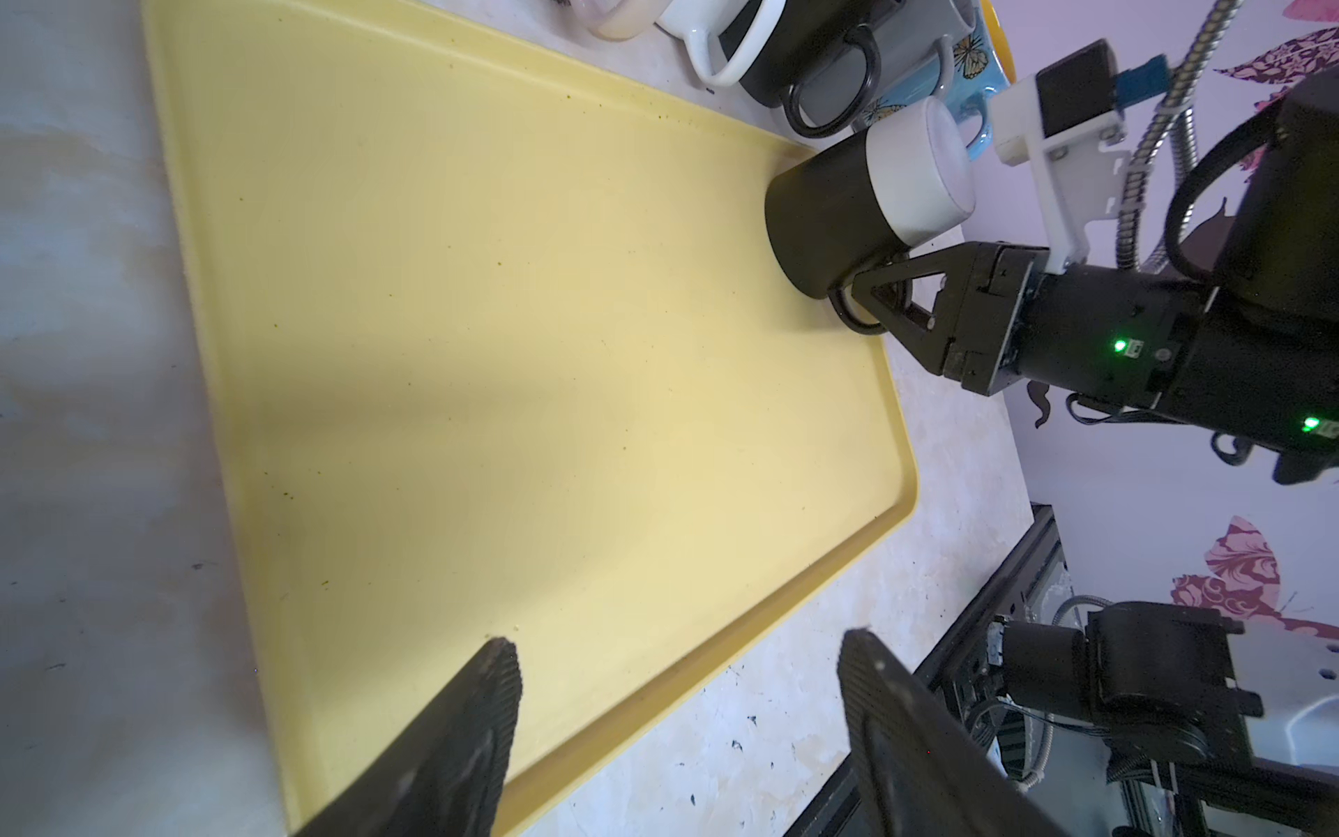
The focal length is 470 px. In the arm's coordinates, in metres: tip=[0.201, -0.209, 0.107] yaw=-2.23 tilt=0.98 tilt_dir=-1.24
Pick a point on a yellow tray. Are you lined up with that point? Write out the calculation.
Yellow tray: at (506, 361)
Where the gripper would land if lowered straight down: (501, 622)
Gap right in the image ≈ -0.009 m
Gap up in the image ≈ 0.089 m
Image right, in the arm's axes = (cos(yaw), sin(yaw)) = (cos(-2.23), sin(-2.23)) = (-0.612, -0.790)
Image up, in the arm's axes = (-sin(yaw), cos(yaw)) = (0.790, -0.612)
Move = gap right * image right + gap up * image up = -0.009 * (-0.612, -0.790) + 0.089 * (0.790, -0.612) = (0.076, -0.047) m
Goal = tip + move = (0.201, -0.209) + (0.076, -0.047) = (0.277, -0.256) m
Length of the move = sqrt(0.076^2 + (-0.047)^2) = 0.089 m
Lined up (within 0.02 m)? 0.089 >= 0.02, so no
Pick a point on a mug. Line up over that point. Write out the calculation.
Mug: at (863, 210)
Where the gripper would land if lowered straight down: (501, 622)
Gap right in the image ≈ 0.166 m
Gap up in the image ≈ 0.200 m
Image right, in the arm's axes = (cos(yaw), sin(yaw)) = (cos(-2.23), sin(-2.23)) = (-0.612, -0.790)
Image up, in the arm's axes = (-sin(yaw), cos(yaw)) = (0.790, -0.612)
Move = gap right * image right + gap up * image up = 0.166 * (-0.612, -0.790) + 0.200 * (0.790, -0.612) = (0.056, -0.254) m
Goal = tip + move = (0.201, -0.209) + (0.056, -0.254) = (0.257, -0.463) m
Length of the move = sqrt(0.056^2 + (-0.254)^2) = 0.260 m
Lined up to begin with (within 0.02 m)? 0.260 >= 0.02, so no
